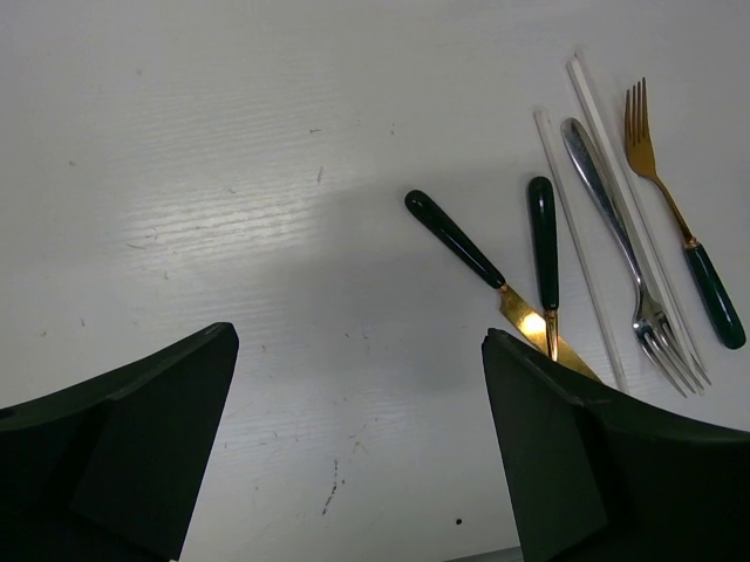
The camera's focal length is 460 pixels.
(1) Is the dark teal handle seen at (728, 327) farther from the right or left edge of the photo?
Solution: left
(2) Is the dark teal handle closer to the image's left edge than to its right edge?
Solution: no
